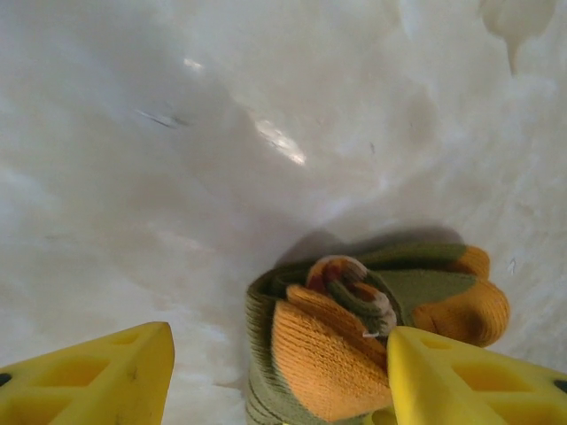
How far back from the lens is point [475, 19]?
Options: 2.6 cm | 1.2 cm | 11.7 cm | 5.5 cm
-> 11.7 cm
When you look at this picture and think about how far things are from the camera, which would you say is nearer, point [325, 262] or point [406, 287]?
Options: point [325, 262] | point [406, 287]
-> point [325, 262]
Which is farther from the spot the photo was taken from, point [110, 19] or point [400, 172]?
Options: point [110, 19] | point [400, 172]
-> point [400, 172]
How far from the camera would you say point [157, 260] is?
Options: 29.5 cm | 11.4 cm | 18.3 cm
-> 11.4 cm
